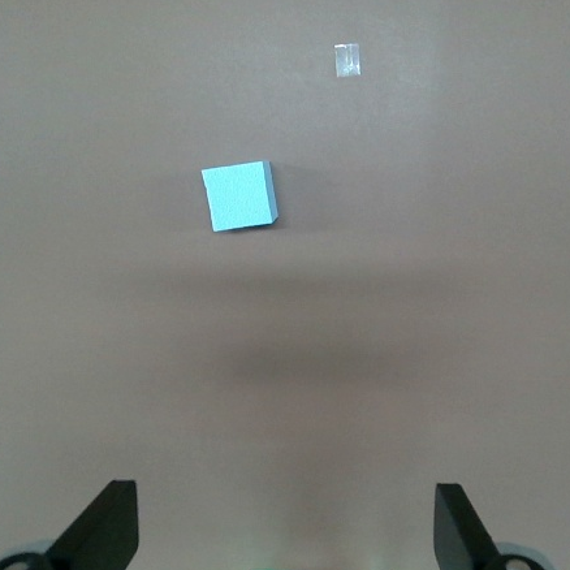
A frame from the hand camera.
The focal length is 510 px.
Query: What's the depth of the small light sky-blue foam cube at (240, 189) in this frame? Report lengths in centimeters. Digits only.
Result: 49.4
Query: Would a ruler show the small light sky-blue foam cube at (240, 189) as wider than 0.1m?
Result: nope
